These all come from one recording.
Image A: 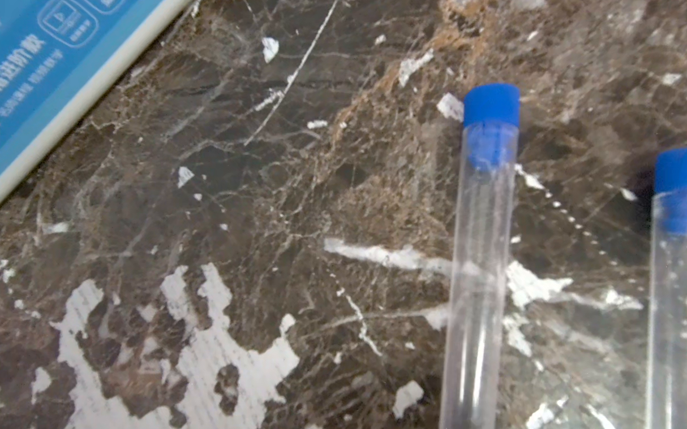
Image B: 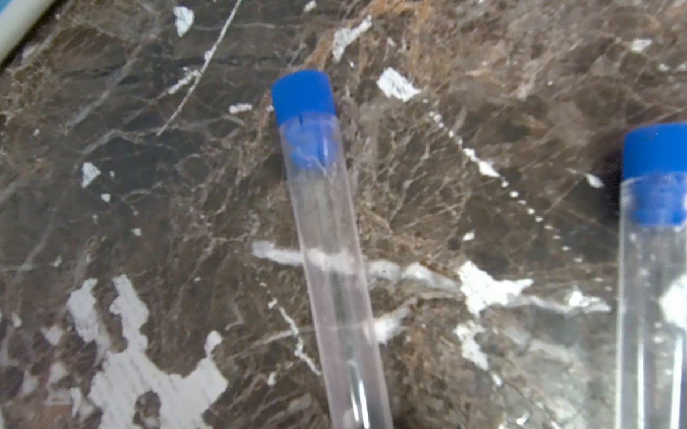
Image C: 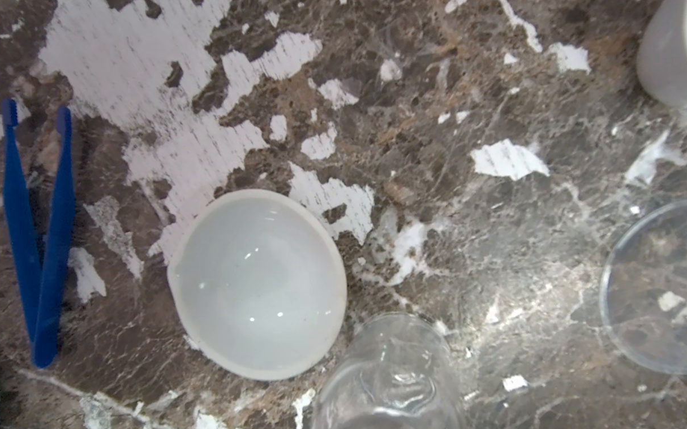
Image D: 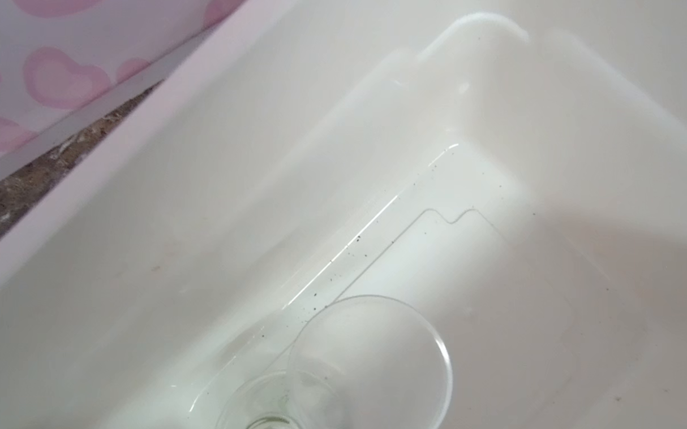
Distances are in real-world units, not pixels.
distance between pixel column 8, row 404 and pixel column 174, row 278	0.072 meters
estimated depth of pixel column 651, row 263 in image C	0.134 meters
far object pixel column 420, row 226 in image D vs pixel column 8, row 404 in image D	pixel column 420, row 226 in image D
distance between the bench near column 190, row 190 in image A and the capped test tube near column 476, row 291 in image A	0.102 meters
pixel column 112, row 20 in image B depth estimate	0.128 meters
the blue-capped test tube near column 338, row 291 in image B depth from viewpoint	0.098 meters
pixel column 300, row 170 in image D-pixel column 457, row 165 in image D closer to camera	pixel column 300, row 170 in image D
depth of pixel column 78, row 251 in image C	0.175 meters
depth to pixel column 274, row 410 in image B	0.101 meters
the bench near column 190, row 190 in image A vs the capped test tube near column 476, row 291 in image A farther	the bench
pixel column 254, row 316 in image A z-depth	0.126 meters
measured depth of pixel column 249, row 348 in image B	0.105 meters
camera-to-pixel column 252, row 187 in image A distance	0.135 meters
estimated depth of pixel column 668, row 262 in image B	0.086 meters
